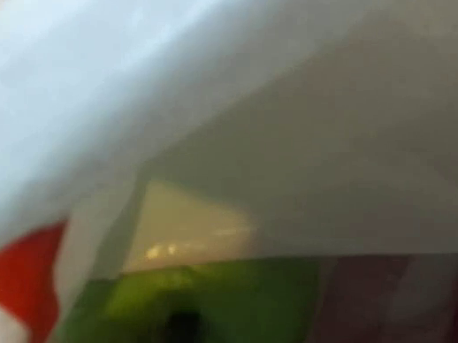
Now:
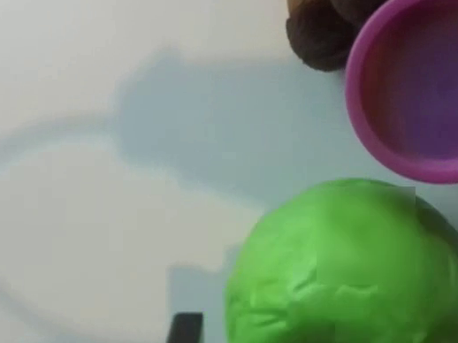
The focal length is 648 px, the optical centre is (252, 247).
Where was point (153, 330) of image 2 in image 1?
out of view
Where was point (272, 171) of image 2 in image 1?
out of view
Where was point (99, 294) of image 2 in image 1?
out of view
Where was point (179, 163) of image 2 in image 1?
out of view
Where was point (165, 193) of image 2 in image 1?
out of view
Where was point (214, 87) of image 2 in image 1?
out of view
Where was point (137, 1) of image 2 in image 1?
out of view
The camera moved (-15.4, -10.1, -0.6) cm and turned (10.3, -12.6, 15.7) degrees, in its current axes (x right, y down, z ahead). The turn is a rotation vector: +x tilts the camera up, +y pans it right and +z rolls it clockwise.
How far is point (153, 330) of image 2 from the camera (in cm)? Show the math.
Same point in image 1: out of view, so can't triangulate
Depth by eye ≈ 26.5 cm
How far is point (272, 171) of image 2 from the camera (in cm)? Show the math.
Same point in image 1: out of view, so can't triangulate
Depth by eye ≈ 23.6 cm
